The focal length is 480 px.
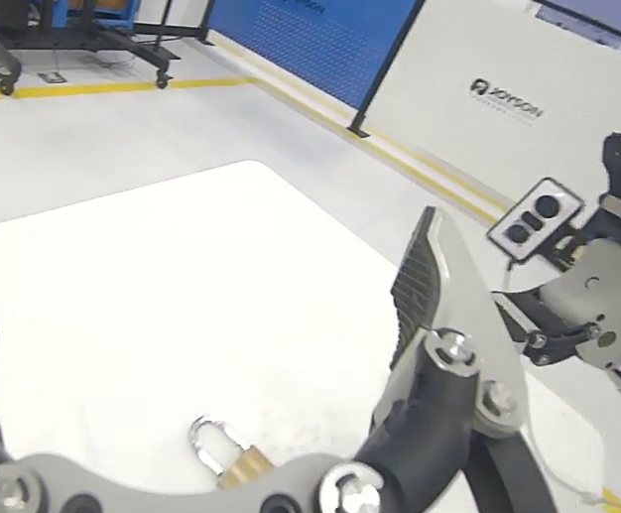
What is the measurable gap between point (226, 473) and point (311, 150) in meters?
2.551

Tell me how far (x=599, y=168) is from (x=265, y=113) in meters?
1.847

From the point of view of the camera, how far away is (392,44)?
3.044 meters

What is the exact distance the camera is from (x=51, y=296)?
1.293ft

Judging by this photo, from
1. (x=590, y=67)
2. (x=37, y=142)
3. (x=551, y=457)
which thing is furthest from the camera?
(x=590, y=67)

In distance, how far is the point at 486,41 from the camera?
2.842m

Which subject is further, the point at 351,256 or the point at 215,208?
the point at 351,256

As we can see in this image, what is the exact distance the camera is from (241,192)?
68.5 cm

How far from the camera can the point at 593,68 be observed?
269.3 centimetres

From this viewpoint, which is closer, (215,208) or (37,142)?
(215,208)

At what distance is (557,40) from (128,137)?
2.317m

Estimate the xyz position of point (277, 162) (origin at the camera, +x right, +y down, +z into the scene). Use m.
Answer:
(-0.164, -0.487, 2.472)

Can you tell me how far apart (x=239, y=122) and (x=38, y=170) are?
132.8cm

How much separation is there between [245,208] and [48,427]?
39.9 centimetres

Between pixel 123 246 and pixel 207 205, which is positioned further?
pixel 207 205

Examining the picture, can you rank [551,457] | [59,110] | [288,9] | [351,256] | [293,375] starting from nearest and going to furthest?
1. [293,375]
2. [551,457]
3. [351,256]
4. [59,110]
5. [288,9]

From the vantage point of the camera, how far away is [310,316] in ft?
1.814

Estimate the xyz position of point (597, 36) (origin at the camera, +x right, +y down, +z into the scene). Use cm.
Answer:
(292.7, -224.6, 522.6)

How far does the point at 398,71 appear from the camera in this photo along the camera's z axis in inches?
122.22

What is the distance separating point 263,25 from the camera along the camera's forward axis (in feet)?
10.923

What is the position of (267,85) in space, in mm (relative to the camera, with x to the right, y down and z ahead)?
(-291, -1241, 3388)

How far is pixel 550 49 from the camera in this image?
8.971 feet

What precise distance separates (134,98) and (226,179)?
1.929 m
